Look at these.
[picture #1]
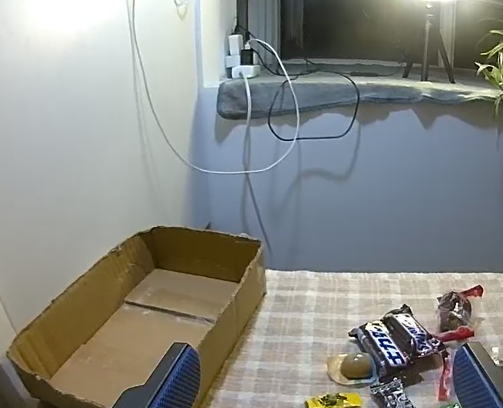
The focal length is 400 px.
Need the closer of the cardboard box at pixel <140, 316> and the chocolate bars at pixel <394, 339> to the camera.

chocolate bars

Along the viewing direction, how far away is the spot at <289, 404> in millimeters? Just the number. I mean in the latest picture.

300

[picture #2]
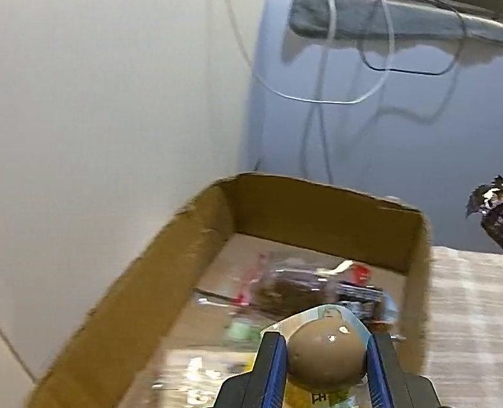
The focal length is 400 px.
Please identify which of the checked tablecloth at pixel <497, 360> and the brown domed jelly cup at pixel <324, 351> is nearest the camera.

brown domed jelly cup

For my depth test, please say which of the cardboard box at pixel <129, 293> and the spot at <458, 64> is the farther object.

spot at <458, 64>

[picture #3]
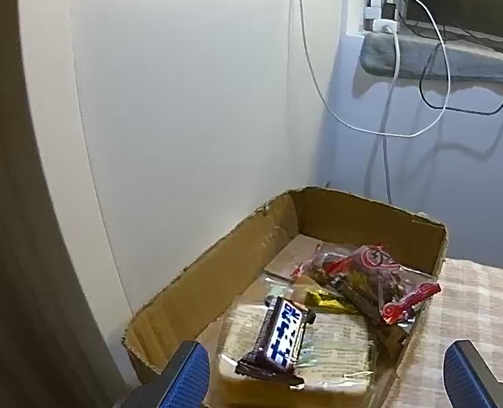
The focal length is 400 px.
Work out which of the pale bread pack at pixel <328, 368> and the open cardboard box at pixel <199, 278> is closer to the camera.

pale bread pack

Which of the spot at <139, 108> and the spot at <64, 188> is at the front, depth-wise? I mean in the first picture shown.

spot at <64, 188>

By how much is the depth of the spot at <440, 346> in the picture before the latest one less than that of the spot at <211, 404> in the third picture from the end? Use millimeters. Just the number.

63

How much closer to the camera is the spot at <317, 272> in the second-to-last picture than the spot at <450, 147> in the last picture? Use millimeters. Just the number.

449

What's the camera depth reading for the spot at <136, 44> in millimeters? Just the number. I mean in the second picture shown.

277

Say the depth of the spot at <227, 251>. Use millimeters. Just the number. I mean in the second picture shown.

331

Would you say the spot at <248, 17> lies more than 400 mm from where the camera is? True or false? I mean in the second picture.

true

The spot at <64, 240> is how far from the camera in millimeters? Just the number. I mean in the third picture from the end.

432

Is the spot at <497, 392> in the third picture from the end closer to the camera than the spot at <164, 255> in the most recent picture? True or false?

true

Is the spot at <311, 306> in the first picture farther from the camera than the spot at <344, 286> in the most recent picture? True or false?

true

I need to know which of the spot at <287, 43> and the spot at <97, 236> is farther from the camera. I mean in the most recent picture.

spot at <287, 43>

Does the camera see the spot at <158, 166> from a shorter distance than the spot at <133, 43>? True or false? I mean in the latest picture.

false

